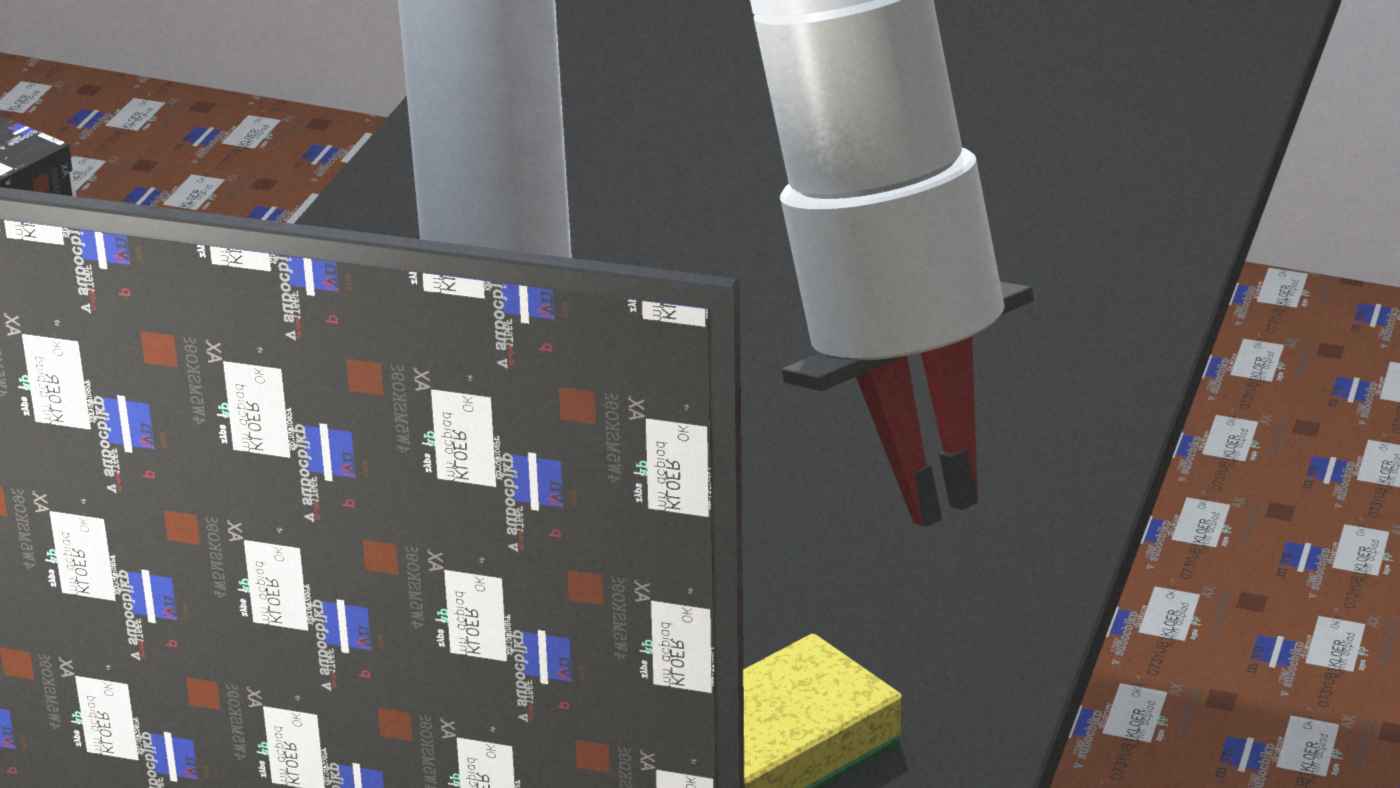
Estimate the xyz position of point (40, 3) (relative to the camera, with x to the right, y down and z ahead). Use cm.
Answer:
(-90.9, -53.8, 433.2)

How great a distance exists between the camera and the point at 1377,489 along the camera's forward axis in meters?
3.451

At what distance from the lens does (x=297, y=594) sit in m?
1.182

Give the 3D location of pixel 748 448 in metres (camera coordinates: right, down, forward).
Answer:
(0.029, 0.032, 1.847)

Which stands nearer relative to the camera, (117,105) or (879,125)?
(879,125)

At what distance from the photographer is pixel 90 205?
1.113 metres

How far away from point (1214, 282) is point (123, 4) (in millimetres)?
2582

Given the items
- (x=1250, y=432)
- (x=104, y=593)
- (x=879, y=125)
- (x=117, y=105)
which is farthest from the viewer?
(x=117, y=105)

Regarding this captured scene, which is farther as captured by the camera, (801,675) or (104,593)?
(801,675)

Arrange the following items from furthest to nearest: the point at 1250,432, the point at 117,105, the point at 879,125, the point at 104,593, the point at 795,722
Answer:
1. the point at 117,105
2. the point at 1250,432
3. the point at 795,722
4. the point at 104,593
5. the point at 879,125

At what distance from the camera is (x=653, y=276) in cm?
106.6

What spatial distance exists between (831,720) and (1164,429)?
375 mm

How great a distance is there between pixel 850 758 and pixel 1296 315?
2.277 m

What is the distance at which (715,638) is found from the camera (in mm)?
1141

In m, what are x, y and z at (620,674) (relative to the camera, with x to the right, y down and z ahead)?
(-0.029, 0.104, 1.161)

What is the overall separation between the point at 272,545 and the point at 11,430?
10.7 centimetres

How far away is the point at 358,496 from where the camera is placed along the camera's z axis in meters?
1.149

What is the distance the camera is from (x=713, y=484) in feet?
3.622

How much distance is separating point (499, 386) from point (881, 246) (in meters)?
0.148

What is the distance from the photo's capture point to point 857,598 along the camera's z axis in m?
1.722

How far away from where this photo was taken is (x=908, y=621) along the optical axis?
5.588ft

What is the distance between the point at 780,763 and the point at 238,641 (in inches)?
16.64
